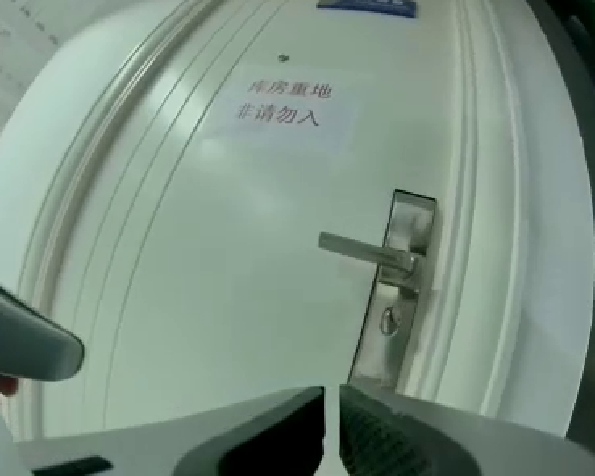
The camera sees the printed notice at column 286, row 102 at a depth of 48.9cm.
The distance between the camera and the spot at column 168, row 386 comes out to 37.5cm.
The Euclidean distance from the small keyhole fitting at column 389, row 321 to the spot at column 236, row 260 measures 26.8cm.
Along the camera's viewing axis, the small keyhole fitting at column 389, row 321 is 32.3cm out.
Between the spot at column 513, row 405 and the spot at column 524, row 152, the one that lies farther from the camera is the spot at column 524, row 152.
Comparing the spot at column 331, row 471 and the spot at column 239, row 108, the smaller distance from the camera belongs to the spot at column 331, row 471.
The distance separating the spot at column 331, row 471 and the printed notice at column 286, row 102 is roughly 68.3cm.
